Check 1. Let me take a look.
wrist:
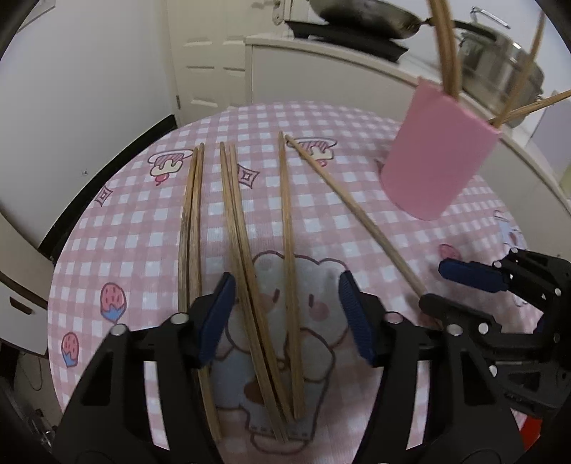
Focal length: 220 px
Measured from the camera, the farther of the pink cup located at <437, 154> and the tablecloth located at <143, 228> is the tablecloth.
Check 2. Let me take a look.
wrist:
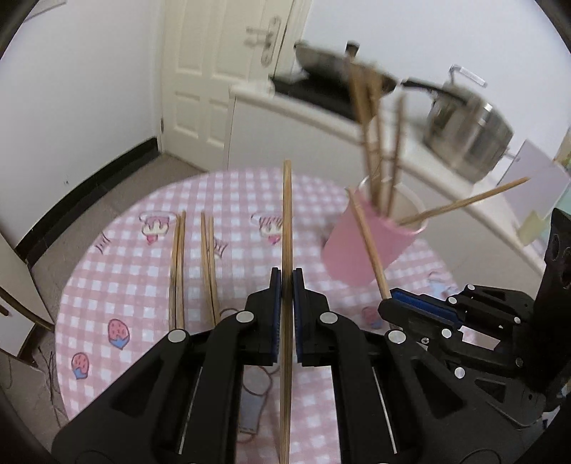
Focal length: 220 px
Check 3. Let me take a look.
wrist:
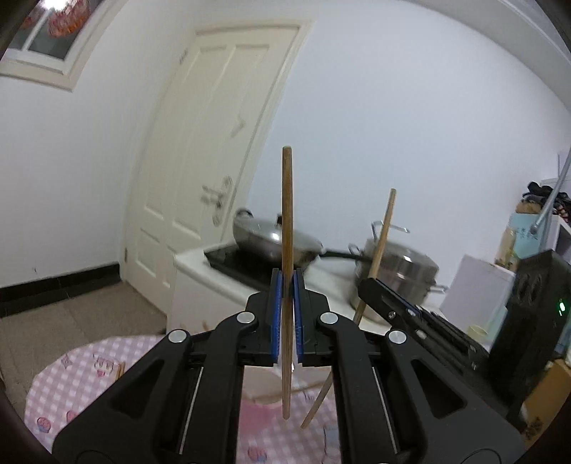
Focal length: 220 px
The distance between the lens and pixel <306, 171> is 982 mm.
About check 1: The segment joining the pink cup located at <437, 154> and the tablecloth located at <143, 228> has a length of 234 mm.
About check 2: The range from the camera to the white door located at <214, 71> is 936 mm.
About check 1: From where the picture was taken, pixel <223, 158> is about 200 mm away.
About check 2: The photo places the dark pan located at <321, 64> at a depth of 465 mm.
